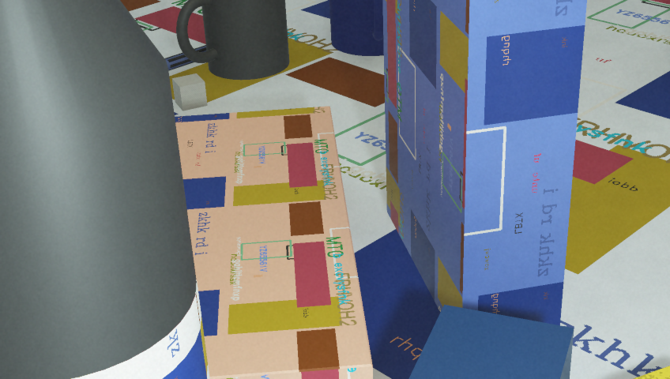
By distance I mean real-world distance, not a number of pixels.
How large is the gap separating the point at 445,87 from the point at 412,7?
0.064 metres

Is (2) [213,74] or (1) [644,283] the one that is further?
(2) [213,74]

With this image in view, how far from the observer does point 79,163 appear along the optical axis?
0.871 ft

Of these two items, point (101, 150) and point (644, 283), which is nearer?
point (101, 150)

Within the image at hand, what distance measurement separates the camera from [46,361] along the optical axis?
289 mm

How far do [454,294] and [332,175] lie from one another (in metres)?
0.111

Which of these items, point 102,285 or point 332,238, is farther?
point 332,238

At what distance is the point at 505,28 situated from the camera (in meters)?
0.455

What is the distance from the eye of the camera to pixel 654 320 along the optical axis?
0.560 metres

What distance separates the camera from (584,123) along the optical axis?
0.789m

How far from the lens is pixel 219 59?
89.9 cm

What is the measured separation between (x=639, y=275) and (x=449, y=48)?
211 mm

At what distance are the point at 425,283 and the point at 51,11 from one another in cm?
37.7

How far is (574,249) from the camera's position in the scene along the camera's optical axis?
62.8cm

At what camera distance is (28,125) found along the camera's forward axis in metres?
0.257

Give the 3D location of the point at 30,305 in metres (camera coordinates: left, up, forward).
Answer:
(0.086, -0.033, 0.279)

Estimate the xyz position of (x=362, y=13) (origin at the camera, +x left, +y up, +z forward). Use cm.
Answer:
(-2.5, 16.4, 91.9)
